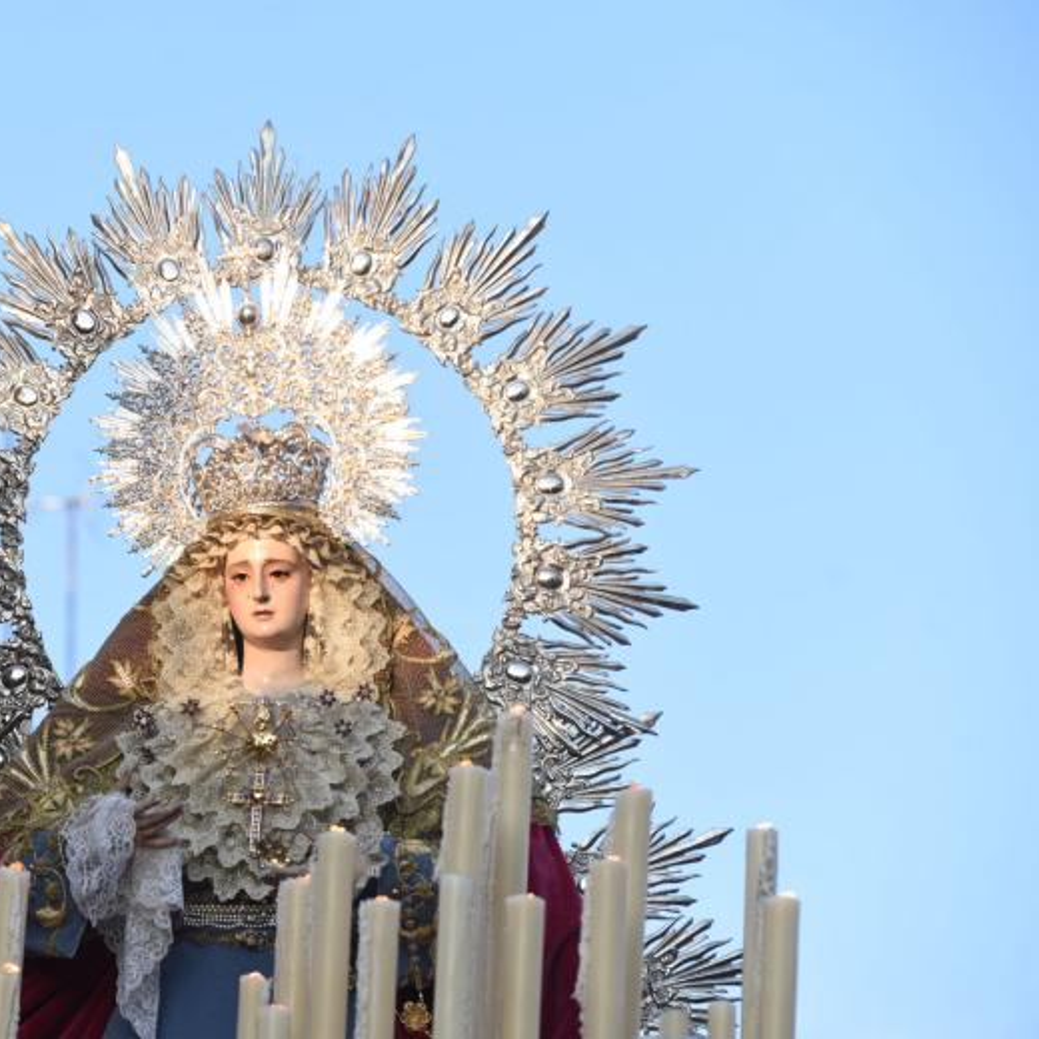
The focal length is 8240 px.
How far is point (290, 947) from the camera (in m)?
10.22
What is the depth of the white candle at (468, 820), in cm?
1015.6
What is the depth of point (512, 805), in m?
10.38
